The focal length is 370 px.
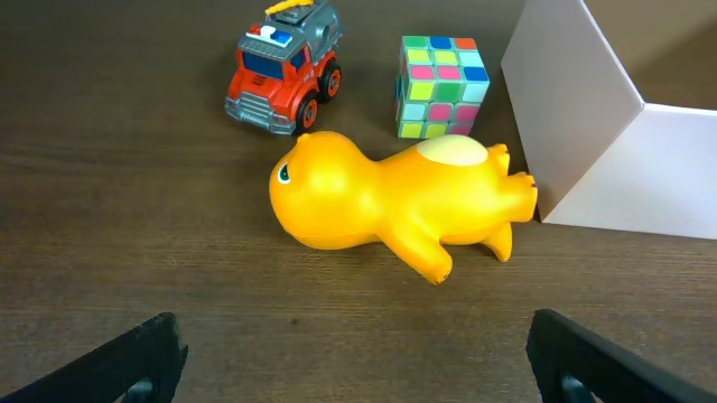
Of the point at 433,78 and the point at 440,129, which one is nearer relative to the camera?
the point at 433,78

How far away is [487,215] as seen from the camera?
7.21 inches

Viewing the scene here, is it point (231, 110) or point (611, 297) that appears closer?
point (611, 297)

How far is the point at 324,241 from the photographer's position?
0.196 m

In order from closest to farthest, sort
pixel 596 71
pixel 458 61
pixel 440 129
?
pixel 596 71 → pixel 458 61 → pixel 440 129

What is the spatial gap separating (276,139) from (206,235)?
0.304 ft

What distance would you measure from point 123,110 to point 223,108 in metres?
0.079

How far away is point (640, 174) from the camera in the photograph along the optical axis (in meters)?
0.200

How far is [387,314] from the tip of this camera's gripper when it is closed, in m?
0.119

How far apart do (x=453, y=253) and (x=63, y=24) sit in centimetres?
42.8

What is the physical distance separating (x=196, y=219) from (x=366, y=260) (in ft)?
0.374

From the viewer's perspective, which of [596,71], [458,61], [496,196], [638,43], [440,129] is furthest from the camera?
[638,43]

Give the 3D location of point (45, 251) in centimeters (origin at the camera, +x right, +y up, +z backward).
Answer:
(-19.1, -2.9, -21.8)

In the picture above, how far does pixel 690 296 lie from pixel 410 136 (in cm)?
21.2

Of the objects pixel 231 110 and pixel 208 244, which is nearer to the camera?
pixel 208 244

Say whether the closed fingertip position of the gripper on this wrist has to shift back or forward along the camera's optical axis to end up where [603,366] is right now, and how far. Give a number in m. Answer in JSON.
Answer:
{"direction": "back", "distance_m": 0.027}

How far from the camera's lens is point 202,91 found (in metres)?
0.310

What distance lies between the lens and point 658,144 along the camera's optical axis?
0.182 metres

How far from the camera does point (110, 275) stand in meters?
0.211

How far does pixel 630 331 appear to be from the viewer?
211mm

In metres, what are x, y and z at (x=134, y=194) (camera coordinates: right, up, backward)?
(-0.153, 0.006, -0.245)

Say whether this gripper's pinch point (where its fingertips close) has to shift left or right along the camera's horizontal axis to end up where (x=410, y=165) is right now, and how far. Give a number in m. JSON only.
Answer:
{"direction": "right", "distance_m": 0.027}

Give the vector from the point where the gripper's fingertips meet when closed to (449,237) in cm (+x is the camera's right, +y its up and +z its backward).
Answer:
(4.7, 1.5, -9.4)

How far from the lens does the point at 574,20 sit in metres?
0.228

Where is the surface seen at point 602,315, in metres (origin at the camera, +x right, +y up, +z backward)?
(0.145, -0.067, -0.216)

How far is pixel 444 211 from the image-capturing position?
0.182 meters

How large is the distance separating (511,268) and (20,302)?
0.286m
